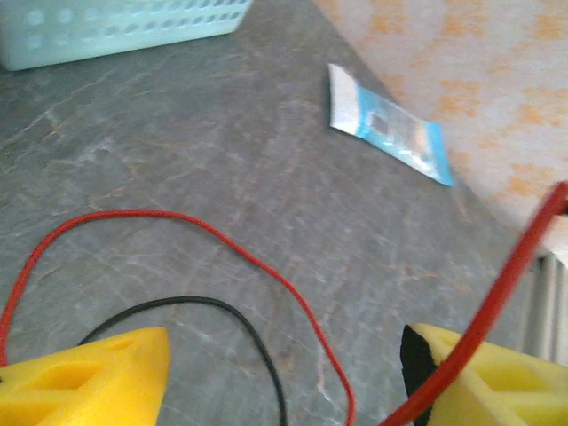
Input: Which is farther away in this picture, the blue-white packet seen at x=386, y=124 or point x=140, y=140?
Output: blue-white packet seen at x=386, y=124
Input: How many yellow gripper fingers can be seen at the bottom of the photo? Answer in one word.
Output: Two
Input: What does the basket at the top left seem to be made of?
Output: Light blue-green plastic
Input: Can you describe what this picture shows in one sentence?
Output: A grey marbled surface holds a small packet and part of a pale basket, with red and black cords in front and yellow gripper fingers at the bottom edge.
